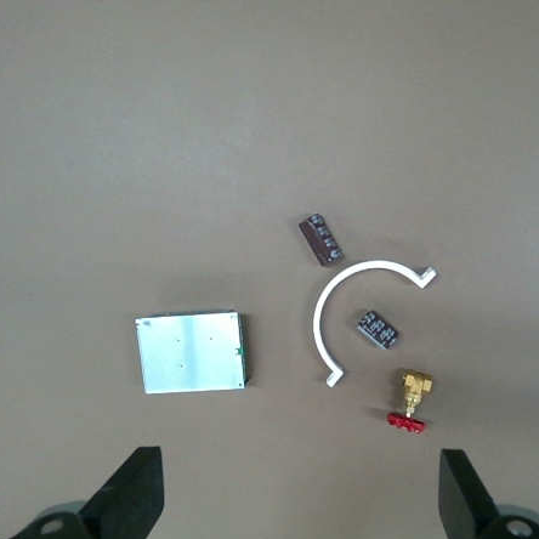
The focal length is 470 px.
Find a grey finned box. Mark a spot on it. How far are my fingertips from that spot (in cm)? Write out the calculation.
Where the fingertips would meet: pixel (300, 474), depth ≈ 16.4 cm
Grey finned box: pixel (193, 352), depth ≈ 59.1 cm
Forward = object depth - fingertip depth = 59.1 - 16.4 = 42.7 cm
Right of the fingertips ≈ -16.1 cm
Down from the fingertips ≈ 0.8 cm
Straight-line distance = √(forward² + right² + down²) = √(42.7² + (-16.1)² + 0.8²) = 45.6 cm
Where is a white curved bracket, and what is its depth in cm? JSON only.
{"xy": [421, 279], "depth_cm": 58.8}
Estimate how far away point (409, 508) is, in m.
0.65
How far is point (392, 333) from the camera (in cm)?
59.4
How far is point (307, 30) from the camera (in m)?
0.57
